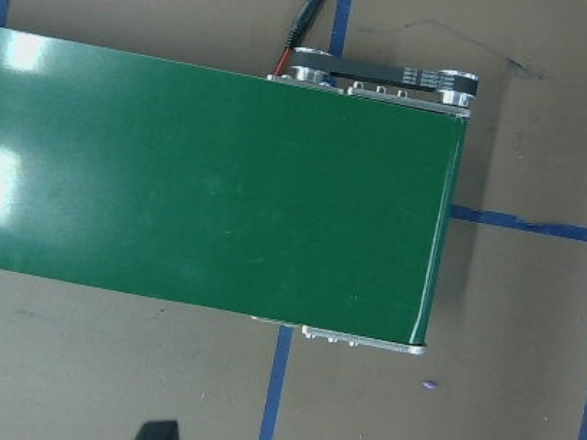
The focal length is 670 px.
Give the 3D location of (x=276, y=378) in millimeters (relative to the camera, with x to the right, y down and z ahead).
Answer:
(-12, 119, 508)

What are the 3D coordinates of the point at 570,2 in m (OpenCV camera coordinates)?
(0.205, -0.161, 0.475)

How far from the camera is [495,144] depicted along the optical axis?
1.596ft

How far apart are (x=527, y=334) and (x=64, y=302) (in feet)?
1.140

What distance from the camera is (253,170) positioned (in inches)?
16.63

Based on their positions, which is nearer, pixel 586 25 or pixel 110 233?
pixel 110 233

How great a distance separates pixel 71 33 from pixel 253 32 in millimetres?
132

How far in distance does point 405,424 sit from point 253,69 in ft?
0.951

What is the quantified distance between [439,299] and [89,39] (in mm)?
321

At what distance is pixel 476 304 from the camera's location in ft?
1.637

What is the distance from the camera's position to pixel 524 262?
495mm

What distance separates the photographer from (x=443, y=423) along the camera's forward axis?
509 mm

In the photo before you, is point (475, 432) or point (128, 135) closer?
point (128, 135)

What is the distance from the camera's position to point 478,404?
50.7cm

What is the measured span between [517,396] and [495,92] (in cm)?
23.1

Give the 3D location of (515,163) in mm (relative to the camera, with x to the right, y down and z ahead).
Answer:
(166, -42, 488)

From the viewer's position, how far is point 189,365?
20.06 inches

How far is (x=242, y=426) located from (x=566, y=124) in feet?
1.090

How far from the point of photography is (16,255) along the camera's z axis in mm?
432

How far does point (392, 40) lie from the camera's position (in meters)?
0.480

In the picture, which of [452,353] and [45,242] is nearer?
[45,242]
